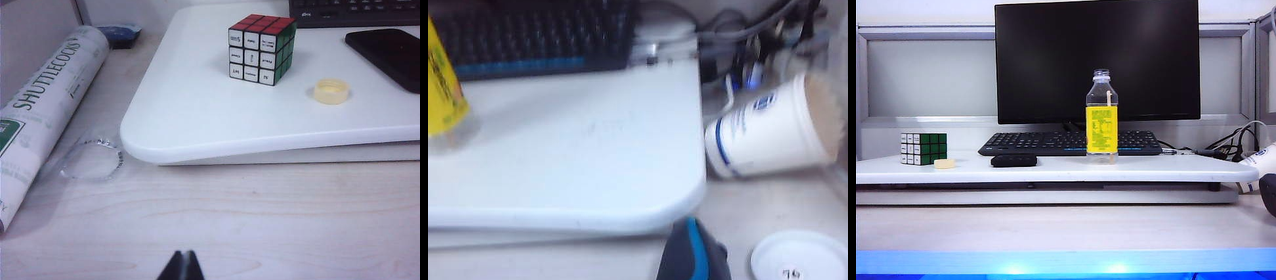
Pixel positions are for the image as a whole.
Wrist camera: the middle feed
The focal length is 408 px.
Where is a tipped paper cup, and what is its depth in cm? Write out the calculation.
Position in the image: (777, 133)
Edge pixels: (705, 135), (841, 115)
Span in the image = √((841 - 705)² + (135 - 115)²) = 137 px
Real span ≈ 11.1 cm
Depth = focal length · real span / span in the image = 408 · 11.1 / 137 = 33.1 cm
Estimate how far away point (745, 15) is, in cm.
61.2
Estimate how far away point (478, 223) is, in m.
0.293
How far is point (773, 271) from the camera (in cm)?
28.3
